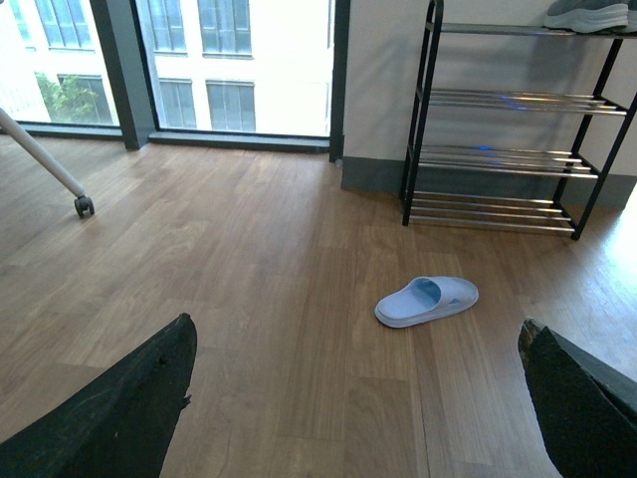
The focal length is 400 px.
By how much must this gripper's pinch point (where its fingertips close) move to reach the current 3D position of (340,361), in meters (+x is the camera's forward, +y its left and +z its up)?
(0.631, -0.033, -0.194)

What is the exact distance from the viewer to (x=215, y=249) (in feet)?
3.442

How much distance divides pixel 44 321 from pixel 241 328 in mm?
406

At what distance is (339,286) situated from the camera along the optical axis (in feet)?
3.005

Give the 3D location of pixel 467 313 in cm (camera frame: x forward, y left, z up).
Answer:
(84.0, -31.6, -14.5)

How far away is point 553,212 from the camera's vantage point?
1245mm

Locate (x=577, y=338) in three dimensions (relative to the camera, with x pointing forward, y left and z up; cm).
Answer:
(79.3, -52.3, -18.8)

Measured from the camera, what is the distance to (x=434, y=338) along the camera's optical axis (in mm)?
779

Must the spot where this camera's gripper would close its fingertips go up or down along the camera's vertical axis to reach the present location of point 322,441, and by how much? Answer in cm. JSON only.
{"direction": "down", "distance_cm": 27.8}

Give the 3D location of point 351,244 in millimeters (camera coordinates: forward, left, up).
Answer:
(1071, -90, 1)

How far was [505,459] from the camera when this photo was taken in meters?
0.579

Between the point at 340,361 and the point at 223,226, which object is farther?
the point at 223,226

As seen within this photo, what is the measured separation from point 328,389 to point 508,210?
2.912 feet

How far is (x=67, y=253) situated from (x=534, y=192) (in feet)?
4.660

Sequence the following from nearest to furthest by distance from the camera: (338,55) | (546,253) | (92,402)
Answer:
(92,402), (546,253), (338,55)

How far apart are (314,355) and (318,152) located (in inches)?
45.25

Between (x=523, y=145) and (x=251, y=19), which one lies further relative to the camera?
(x=251, y=19)

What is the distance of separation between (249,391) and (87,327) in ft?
1.233

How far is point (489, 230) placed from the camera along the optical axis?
1.140 meters

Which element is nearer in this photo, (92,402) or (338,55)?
(92,402)

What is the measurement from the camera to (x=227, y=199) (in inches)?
51.65

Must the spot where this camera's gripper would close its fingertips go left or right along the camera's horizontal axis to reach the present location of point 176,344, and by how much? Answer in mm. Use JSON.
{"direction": "left", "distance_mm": 40}

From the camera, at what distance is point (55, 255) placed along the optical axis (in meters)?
1.016

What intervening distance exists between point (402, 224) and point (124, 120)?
1.376m

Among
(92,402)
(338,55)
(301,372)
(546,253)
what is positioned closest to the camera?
(92,402)

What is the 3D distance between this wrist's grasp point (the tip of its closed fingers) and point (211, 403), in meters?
0.639

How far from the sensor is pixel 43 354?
73.2 cm
